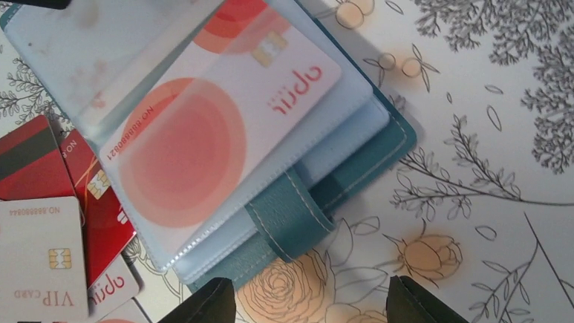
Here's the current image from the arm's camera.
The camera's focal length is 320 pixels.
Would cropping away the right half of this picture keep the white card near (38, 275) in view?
yes

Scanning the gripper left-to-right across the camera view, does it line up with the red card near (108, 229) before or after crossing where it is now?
before

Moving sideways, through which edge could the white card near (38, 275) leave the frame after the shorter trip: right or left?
left

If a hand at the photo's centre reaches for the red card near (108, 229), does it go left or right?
left

